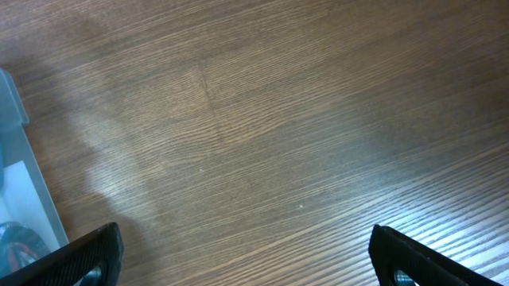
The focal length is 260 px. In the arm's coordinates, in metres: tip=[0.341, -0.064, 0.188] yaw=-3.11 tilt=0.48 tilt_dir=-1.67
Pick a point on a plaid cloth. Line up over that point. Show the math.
Plaid cloth: at (24, 249)
Spot straight below the gripper: (241, 180)
Gap right in the image ≈ -0.192 m
Gap up in the image ≈ -0.054 m
Image right, in the arm's axes = (cos(yaw), sin(yaw)) = (cos(-3.11), sin(-3.11)) = (-1.000, -0.032)
Image up, in the arm's axes = (-sin(yaw), cos(yaw)) = (0.032, -1.000)
Move = gap right · image right + gap up · image up = -0.192 · (-1.000, -0.032) + (-0.054) · (0.032, -1.000) = (0.190, 0.060) m
Goal = tip + move = (0.341, -0.064) + (0.190, 0.060) = (0.531, -0.004) m
Distance to move = √(0.190² + 0.060²) = 0.199 m
Lined up before moving (within 0.02 m)? 0.199 ≥ 0.02, so no
